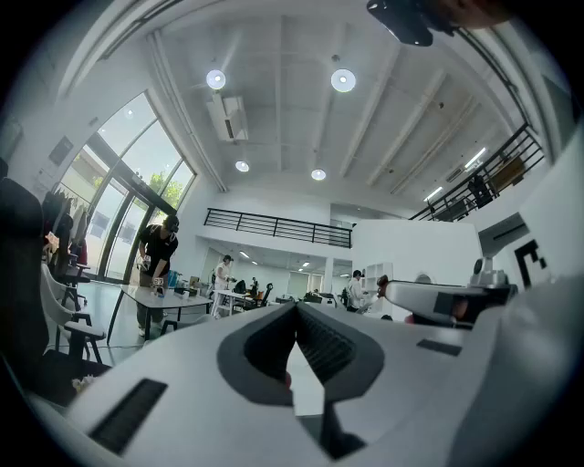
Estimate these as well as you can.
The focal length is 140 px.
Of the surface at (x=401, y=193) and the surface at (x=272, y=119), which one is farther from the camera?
the surface at (x=401, y=193)
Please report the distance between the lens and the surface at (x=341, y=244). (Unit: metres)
approx. 4.97 m
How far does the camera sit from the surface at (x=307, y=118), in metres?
approx. 3.65 m
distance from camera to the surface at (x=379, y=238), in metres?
approx. 3.26 m
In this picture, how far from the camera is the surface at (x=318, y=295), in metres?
approx. 3.48 m
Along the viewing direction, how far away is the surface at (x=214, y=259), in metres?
approx. 6.16 m
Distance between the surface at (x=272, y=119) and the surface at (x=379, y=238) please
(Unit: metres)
approx. 4.95 m
